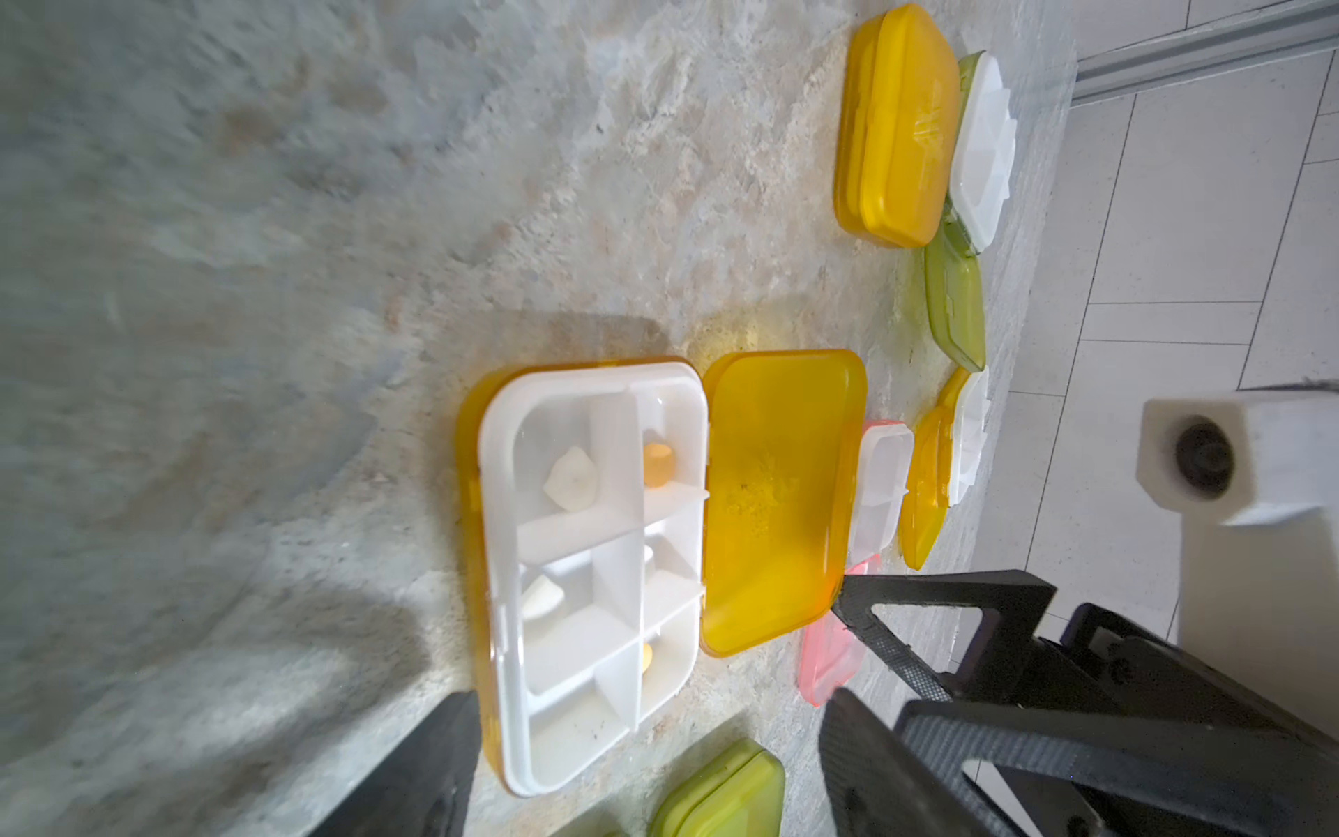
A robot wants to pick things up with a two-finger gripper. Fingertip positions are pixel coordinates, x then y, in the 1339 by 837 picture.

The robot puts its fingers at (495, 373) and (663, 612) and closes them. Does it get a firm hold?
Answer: No

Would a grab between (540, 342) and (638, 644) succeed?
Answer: No

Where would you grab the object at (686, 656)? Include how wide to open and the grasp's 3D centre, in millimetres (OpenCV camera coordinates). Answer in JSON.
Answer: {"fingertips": [[423, 610], [699, 541]], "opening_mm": 83, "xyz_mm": [-14, 30, 119]}

